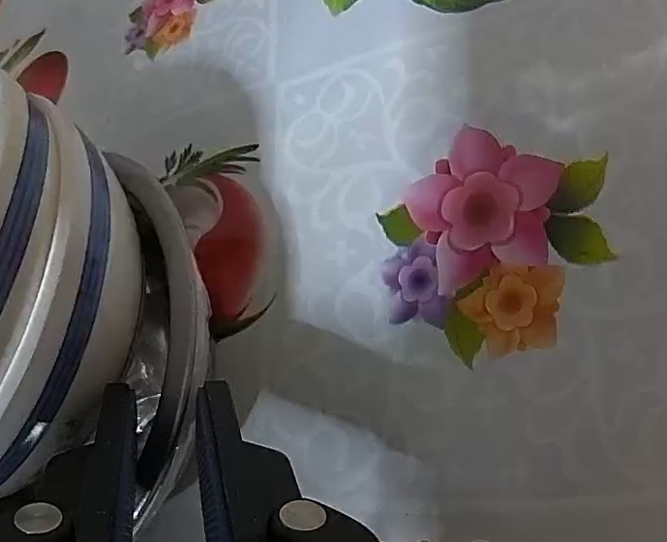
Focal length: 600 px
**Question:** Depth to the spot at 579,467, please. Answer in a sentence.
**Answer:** Looking through the camera, the spot at 579,467 is about 11.0 cm away.

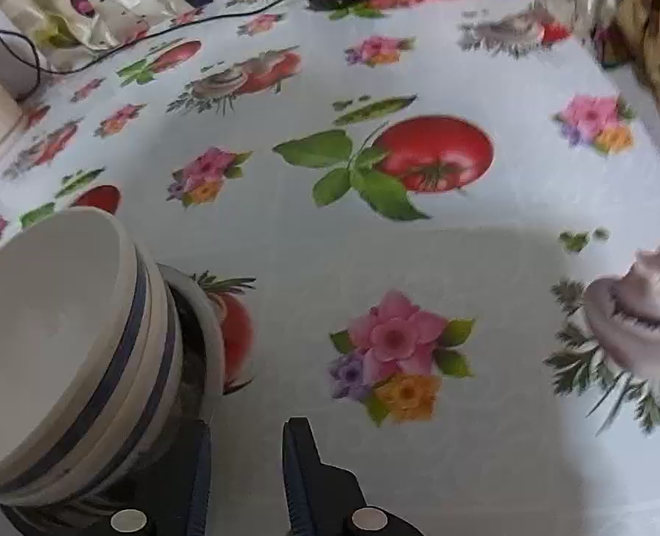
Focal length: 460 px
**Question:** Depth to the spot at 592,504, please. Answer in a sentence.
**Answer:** Looking through the camera, the spot at 592,504 is about 12.1 cm away.

